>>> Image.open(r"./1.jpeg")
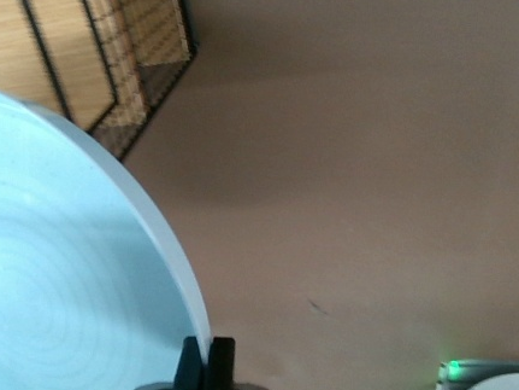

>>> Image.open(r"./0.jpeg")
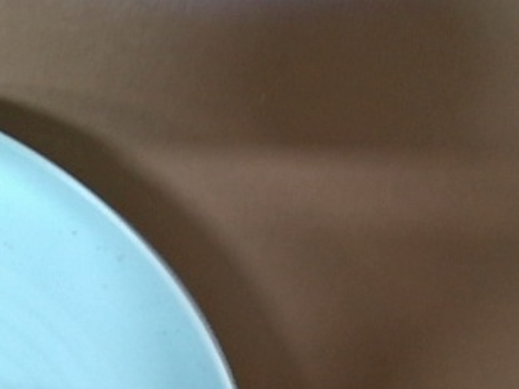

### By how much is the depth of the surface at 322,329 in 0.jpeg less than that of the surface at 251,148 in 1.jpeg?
0.35 m

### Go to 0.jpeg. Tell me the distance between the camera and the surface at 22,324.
0.16 m

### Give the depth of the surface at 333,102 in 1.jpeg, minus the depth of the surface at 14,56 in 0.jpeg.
0.31 m

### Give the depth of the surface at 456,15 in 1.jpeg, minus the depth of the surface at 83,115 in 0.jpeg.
0.26 m

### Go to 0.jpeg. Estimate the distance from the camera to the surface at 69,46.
0.15 m

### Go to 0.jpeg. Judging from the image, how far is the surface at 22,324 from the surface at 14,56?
0.06 m

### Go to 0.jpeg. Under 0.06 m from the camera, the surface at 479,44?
No

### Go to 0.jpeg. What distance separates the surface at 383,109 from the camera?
0.14 m

